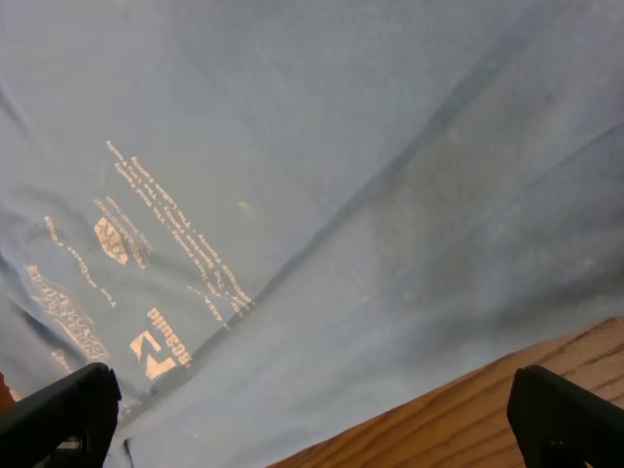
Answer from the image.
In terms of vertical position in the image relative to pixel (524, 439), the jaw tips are further up.
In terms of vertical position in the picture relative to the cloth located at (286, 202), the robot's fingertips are further down.
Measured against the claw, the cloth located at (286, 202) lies left.
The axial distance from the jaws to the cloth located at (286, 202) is 6 in.
